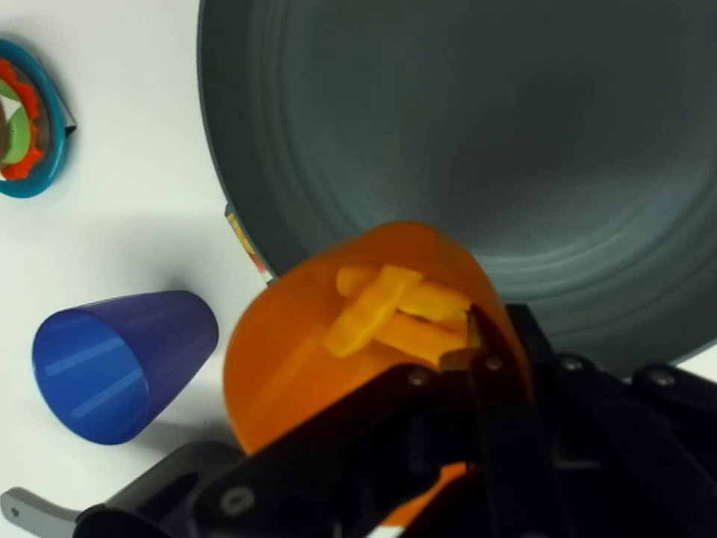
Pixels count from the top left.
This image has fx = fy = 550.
Check: the orange cup at (281, 359) nearer than 0.09 meters to camera? Answer: no
What's the camera depth reading for point (360, 178)? Answer: roughly 0.273 meters
Give the depth of point (131, 496) relative to the camera. Answer: roughly 0.323 meters
So how much further back is point (497, 222) than point (493, 319), then? Answer: roughly 0.113 meters
